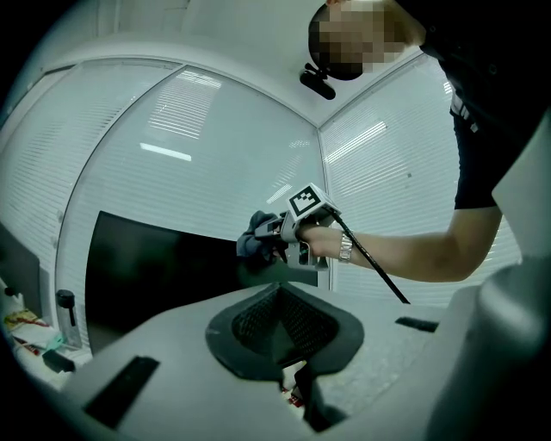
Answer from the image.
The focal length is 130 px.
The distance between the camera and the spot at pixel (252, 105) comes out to 730 millimeters.
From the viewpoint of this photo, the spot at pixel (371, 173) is 639 millimeters away.
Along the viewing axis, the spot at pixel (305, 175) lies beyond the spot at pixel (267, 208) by 211 millimeters.
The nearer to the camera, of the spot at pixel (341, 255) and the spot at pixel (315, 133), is the spot at pixel (341, 255).
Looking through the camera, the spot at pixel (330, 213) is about 235 millimeters away.
